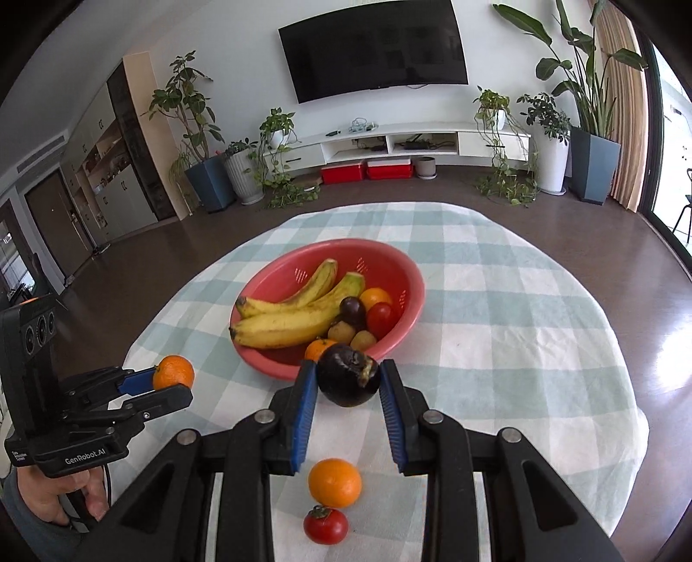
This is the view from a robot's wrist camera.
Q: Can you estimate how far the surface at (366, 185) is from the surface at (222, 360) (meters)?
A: 1.905 m.
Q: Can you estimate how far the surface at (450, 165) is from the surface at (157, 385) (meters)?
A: 2.423 m.
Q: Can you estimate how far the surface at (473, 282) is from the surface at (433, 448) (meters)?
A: 0.277 m.
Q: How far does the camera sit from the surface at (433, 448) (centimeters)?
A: 6.8 cm.
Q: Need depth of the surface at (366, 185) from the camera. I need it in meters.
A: 1.912 m.
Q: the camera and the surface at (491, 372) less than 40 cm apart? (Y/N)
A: Y.
